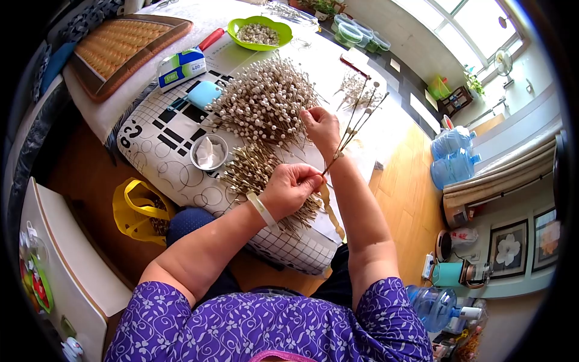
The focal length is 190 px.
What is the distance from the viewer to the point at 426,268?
896 millimetres

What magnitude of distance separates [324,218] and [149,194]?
2.075 feet

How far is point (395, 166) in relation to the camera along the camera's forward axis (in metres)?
1.086

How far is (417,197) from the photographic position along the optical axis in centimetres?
108.2

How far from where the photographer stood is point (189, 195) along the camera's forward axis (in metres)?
0.366

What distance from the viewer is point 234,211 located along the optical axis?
26.9 centimetres

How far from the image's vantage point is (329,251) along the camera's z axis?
415 millimetres

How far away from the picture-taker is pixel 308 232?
1.332ft

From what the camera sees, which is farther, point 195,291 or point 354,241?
point 354,241

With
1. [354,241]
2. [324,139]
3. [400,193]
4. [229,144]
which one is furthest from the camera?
[400,193]

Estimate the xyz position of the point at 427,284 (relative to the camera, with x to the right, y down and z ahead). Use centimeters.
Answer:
(105.2, 78.5, 89.3)

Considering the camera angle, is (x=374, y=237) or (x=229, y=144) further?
(x=229, y=144)

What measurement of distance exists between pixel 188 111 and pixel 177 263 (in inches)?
14.77

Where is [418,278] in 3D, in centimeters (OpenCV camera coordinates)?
(93.6, 70.8, 90.9)

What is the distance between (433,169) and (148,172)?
1796 mm

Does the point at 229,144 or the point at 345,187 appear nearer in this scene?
the point at 345,187

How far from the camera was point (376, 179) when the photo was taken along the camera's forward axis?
100.4cm

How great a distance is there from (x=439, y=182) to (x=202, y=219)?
68.89 inches

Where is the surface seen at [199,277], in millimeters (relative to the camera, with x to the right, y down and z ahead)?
(-134, 154, 235)

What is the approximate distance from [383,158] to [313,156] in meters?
0.808

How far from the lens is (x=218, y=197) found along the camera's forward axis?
1.238ft

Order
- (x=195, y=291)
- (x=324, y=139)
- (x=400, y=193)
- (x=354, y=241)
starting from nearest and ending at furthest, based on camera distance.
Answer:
(x=195, y=291) < (x=354, y=241) < (x=324, y=139) < (x=400, y=193)

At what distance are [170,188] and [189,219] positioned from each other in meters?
0.133
